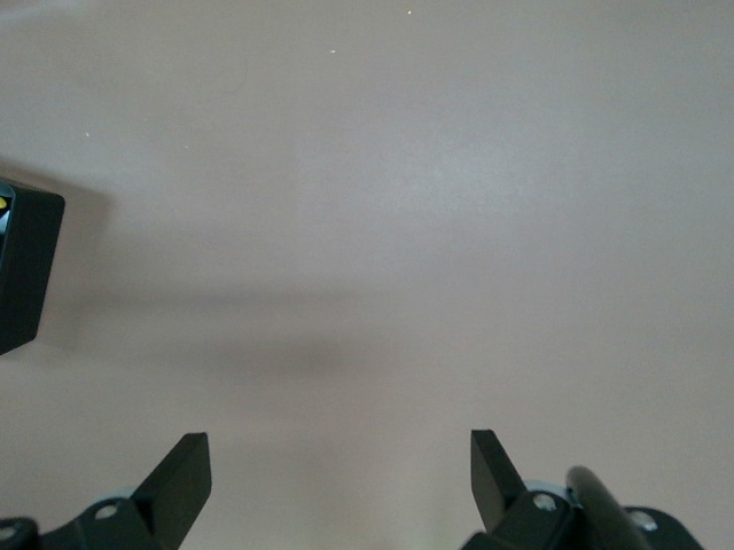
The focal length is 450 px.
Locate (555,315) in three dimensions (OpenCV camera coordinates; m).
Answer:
(0.268, 0.056, 0.639)

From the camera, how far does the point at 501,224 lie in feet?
2.055

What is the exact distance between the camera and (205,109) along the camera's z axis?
619 millimetres

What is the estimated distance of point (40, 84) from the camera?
621 millimetres

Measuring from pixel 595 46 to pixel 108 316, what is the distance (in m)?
0.793

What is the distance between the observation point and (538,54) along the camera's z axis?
23.56 inches

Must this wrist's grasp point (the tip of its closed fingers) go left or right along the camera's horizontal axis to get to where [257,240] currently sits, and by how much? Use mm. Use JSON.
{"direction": "left", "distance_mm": 151}

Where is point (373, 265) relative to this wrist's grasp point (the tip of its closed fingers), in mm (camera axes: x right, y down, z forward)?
(16, -76, 474)

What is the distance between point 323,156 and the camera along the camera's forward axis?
2.041 ft

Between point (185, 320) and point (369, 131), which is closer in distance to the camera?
point (369, 131)

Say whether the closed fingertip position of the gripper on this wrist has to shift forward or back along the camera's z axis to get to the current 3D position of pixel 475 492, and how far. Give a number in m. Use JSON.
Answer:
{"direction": "back", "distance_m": 0.018}

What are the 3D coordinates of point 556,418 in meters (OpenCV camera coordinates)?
(0.278, 0.212, 0.657)

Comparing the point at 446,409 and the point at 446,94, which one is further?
the point at 446,409

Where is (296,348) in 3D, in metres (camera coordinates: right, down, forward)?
(-0.108, 0.107, 0.656)

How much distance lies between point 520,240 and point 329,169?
28.7 cm

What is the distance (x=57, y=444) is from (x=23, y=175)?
16.17 inches

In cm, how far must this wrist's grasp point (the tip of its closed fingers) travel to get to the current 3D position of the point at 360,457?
55.4

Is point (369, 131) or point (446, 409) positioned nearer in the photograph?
point (369, 131)

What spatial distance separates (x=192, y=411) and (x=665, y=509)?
0.736 metres

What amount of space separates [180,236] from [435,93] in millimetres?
414

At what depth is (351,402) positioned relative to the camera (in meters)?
0.663

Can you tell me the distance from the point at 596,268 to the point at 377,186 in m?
0.333

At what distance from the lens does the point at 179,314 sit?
2.150 ft

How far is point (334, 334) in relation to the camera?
651 mm

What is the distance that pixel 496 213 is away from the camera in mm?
625
